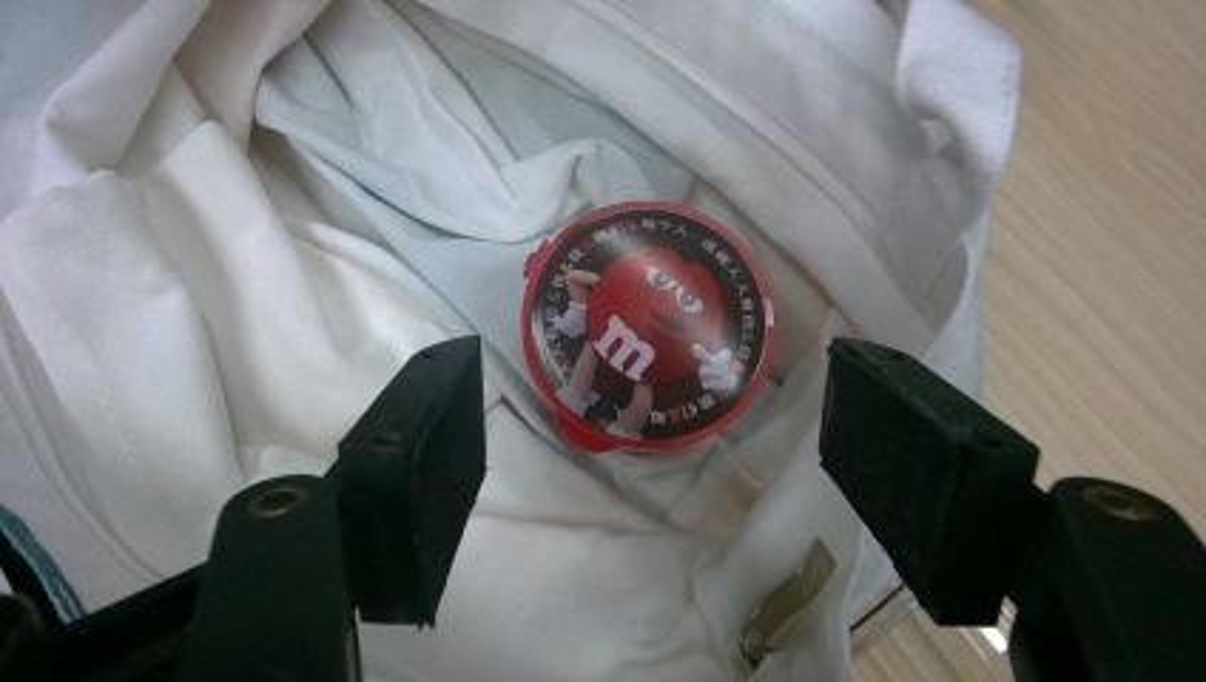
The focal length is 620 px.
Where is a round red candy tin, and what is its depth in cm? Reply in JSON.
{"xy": [647, 299], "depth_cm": 15.3}
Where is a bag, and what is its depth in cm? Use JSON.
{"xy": [300, 169], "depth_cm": 23.3}
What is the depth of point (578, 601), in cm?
16.5
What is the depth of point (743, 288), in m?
0.16
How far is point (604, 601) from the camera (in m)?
0.16
